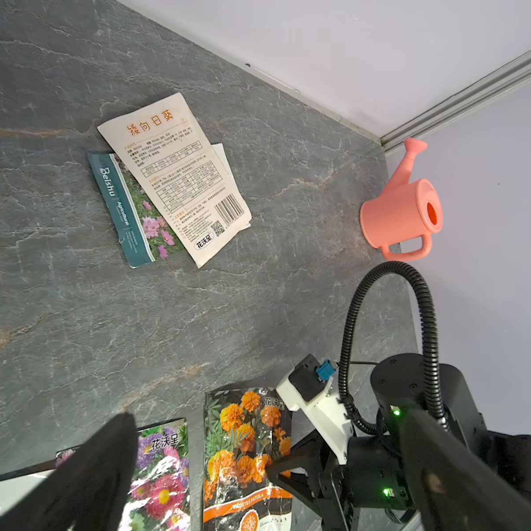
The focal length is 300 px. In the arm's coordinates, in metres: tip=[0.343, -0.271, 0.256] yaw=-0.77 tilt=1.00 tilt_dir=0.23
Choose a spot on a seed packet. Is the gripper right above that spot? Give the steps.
Seed packet: at (158, 500)
Spot straight below the gripper: (95, 389)
Gap right in the image: about 0.068 m
Gap up in the image: about -0.094 m
Image right, in the arm's axes = (cos(yaw), sin(yaw)) = (cos(-0.77), sin(-0.77)) = (0.718, -0.696)
Image up, in the arm's axes = (-sin(yaw), cos(yaw)) = (0.696, 0.718)
Move = gap right * image right + gap up * image up = 0.068 * (0.718, -0.696) + (-0.094) * (0.696, 0.718) = (-0.017, -0.115) m
New position = tip + move = (0.343, -0.271) + (-0.017, -0.115) = (0.326, -0.386) m
Distance to move = sqrt((-0.017)^2 + (-0.115)^2) = 0.116 m
Lined up (within 0.02 m)? 0.116 >= 0.02, so no
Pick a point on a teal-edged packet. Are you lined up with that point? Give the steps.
Teal-edged packet: at (146, 236)
Spot straight below the gripper: (95, 389)
Gap right in the image: about 0.023 m
Gap up in the image: about 0.141 m
Image right, in the arm's axes = (cos(yaw), sin(yaw)) = (cos(-0.77), sin(-0.77)) = (0.718, -0.696)
Image up, in the arm's axes = (-sin(yaw), cos(yaw)) = (0.696, 0.718)
Move = gap right * image right + gap up * image up = 0.023 * (0.718, -0.696) + 0.141 * (0.696, 0.718) = (0.115, 0.085) m
New position = tip + move = (0.343, -0.271) + (0.115, 0.085) = (0.458, -0.186) m
Distance to move = sqrt(0.115^2 + 0.085^2) = 0.143 m
Lined up (within 0.02 m)? 0.143 >= 0.02, so no
